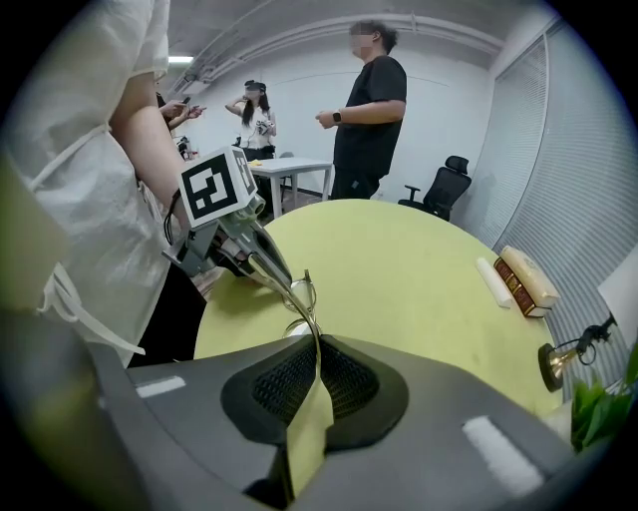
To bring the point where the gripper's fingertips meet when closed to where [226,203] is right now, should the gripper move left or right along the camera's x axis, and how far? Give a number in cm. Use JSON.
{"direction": "left", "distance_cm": 7.6}

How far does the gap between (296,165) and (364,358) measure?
4.478ft

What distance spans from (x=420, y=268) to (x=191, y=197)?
16.06 inches

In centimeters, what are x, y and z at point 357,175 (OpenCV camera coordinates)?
(23.0, -48.9, 81.5)

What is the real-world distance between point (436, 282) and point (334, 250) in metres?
0.236

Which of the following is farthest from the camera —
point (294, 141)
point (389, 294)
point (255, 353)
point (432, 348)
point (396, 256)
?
point (294, 141)

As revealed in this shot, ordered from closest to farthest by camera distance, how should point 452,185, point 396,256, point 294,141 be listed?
point 396,256
point 452,185
point 294,141

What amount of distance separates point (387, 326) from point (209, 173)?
0.922 ft

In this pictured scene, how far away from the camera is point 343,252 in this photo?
1.068 feet

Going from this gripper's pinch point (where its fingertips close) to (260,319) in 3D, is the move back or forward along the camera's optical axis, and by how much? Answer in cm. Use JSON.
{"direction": "forward", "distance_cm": 8.8}

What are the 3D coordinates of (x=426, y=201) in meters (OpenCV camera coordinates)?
(1.494, -0.783, 1.761)

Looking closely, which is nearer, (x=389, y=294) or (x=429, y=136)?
(x=389, y=294)

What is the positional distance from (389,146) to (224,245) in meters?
0.964

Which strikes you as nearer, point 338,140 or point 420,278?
point 420,278

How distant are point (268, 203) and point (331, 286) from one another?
1992 millimetres

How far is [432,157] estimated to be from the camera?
1.524m

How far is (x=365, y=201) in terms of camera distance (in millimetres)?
622

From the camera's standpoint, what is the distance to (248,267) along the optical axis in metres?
0.169

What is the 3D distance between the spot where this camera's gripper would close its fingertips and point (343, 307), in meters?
0.124

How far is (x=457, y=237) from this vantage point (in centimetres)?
47.6

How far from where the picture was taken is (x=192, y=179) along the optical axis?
104 millimetres

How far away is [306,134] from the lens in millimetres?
2241

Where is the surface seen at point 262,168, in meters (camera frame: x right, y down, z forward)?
(-0.416, -0.664, 0.986)

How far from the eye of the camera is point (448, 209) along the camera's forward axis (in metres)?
1.321

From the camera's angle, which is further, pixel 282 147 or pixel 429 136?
pixel 282 147

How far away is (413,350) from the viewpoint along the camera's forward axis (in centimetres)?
17.0

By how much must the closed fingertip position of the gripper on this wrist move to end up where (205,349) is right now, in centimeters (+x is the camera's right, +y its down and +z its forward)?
(-13.8, 6.6, 4.2)
